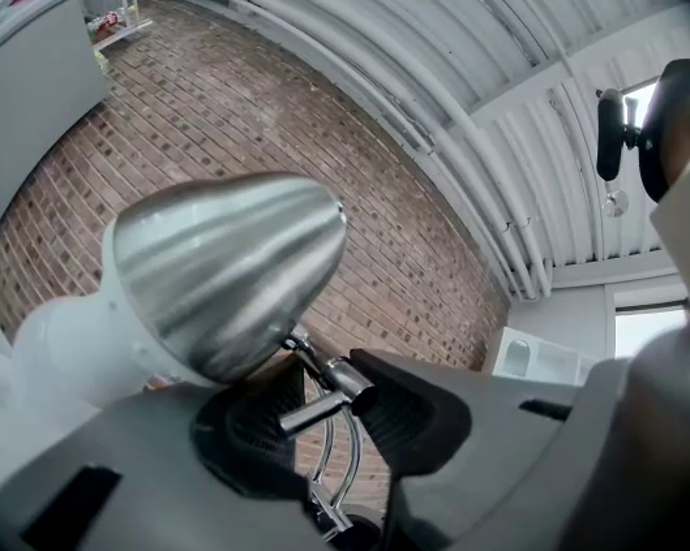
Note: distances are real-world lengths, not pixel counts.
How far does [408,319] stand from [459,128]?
1.179 m

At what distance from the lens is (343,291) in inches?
34.94

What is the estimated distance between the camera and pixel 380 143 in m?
1.098

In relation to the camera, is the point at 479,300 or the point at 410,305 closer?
the point at 410,305

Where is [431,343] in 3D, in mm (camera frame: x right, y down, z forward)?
(535, 425, 1175)

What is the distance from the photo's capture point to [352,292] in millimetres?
911

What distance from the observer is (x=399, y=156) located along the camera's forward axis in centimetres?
117.9

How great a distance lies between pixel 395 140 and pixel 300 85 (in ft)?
2.392

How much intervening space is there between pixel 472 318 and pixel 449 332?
363 mm

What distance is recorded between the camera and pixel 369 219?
3.254ft

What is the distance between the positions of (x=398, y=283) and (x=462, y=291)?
0.688 meters

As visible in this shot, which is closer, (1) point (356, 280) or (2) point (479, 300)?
(1) point (356, 280)

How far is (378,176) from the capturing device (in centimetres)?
105.5

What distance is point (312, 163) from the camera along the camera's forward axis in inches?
33.30

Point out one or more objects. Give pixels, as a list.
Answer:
- brushed metal shade (217, 268)

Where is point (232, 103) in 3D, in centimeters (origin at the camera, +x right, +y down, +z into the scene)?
(-52.5, -82.5, 64.7)

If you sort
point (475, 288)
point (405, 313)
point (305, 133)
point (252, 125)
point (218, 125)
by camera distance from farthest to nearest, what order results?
point (475, 288)
point (405, 313)
point (305, 133)
point (252, 125)
point (218, 125)

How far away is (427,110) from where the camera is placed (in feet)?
3.009
